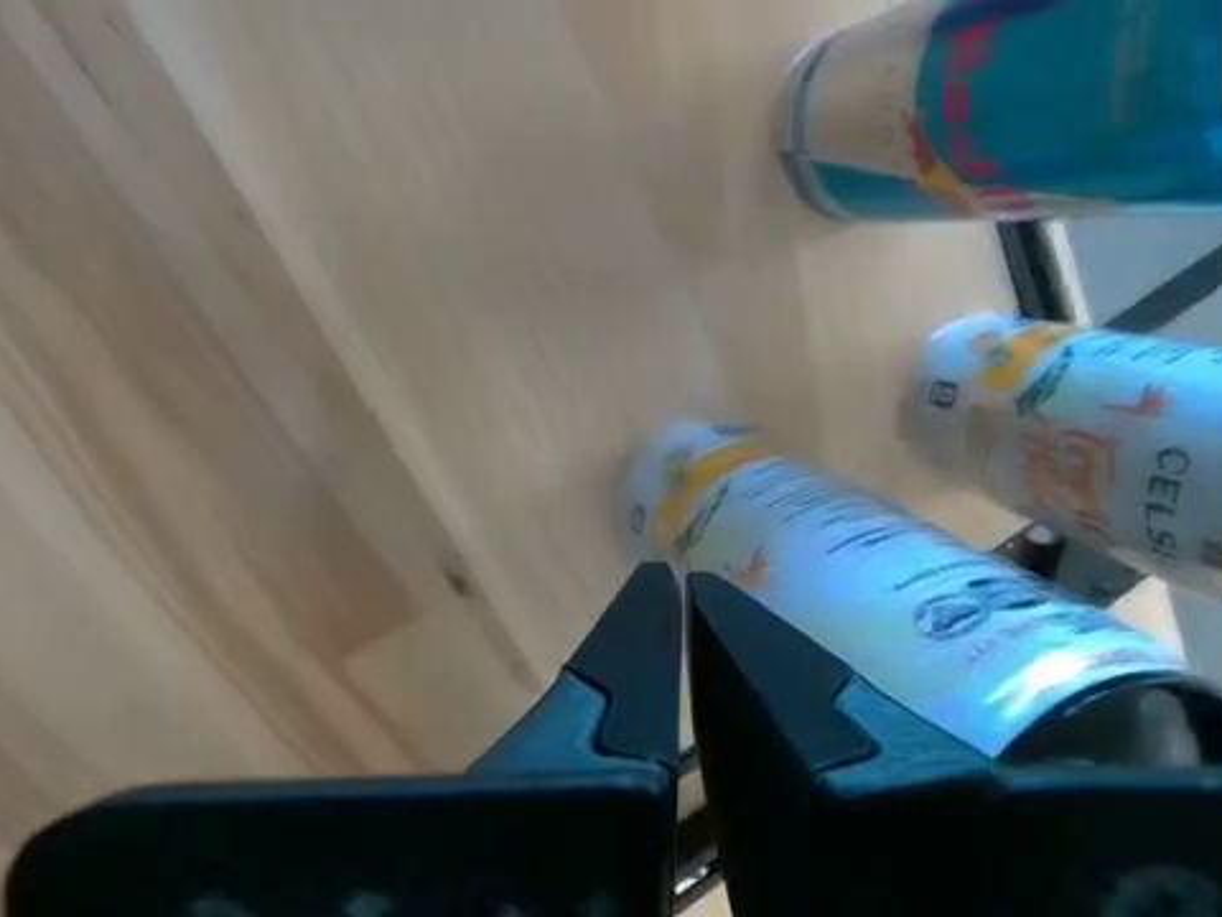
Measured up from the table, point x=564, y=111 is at 4.6 centimeters.
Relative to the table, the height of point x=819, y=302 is 4.6 centimeters.
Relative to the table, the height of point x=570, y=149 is 4.6 centimeters.
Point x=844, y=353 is 4.7 centimeters above the table.
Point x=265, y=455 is 0.0 centimeters above the table.
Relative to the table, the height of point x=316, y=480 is 0.0 centimeters.
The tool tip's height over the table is 18.1 centimeters.
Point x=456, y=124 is 4.6 centimeters above the table.
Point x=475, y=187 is 4.5 centimeters above the table.
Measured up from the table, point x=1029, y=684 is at 19.2 centimeters.
